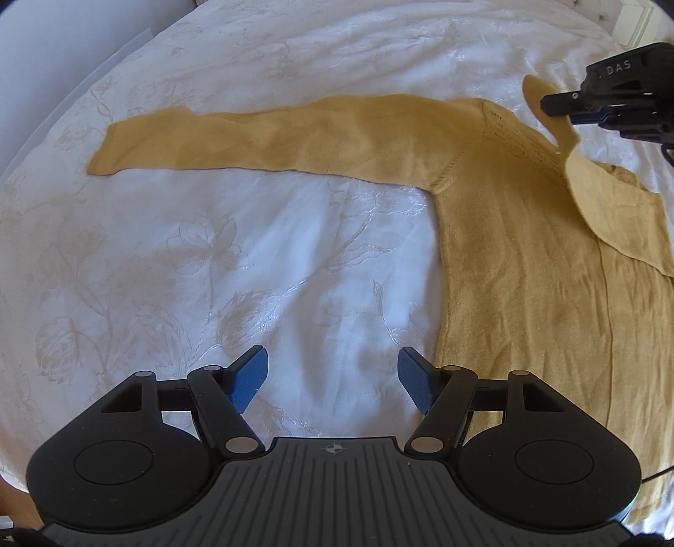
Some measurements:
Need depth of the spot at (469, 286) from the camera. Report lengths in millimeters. 244 millimetres
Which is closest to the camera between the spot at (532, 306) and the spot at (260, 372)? The spot at (260, 372)
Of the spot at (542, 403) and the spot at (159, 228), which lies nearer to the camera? The spot at (542, 403)
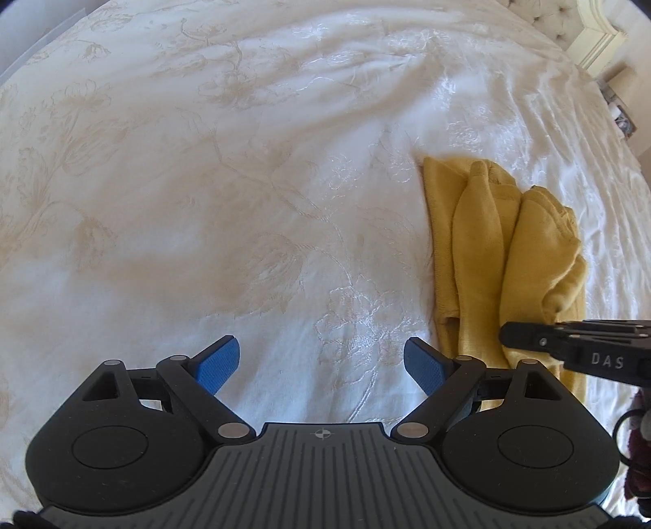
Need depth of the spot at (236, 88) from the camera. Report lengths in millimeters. 234 millimetres
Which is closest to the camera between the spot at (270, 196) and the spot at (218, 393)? The spot at (218, 393)
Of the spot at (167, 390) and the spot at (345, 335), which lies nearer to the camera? The spot at (167, 390)
